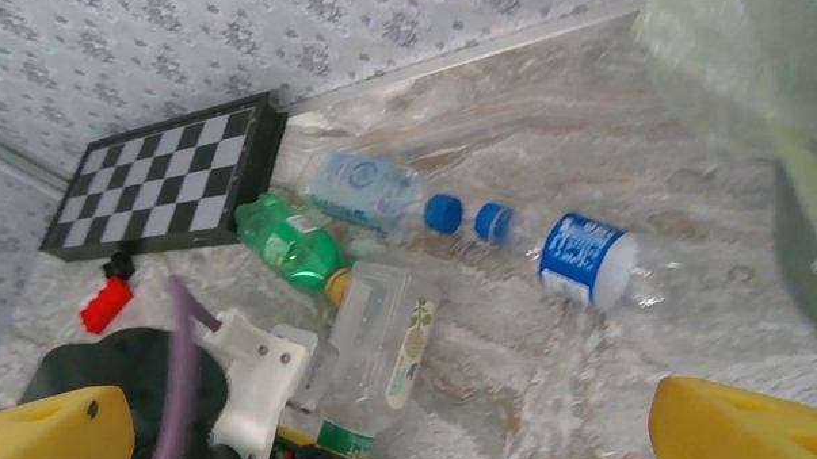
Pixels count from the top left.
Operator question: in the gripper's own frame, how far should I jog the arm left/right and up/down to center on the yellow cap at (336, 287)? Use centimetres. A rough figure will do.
The in-plane displacement from the gripper axis to the yellow cap at (336, 287) amounts to 4 centimetres left and 17 centimetres down.

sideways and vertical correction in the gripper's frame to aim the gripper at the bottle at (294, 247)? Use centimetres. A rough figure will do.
Aligning the claw with the bottle at (294, 247) in the end effector's frame takes 8 centimetres left and 16 centimetres down.

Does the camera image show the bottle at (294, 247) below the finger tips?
No.

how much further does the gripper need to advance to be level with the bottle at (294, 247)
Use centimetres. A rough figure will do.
Approx. 33 centimetres.

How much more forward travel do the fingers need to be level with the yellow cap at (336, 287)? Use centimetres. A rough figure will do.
I'd say 30 centimetres.

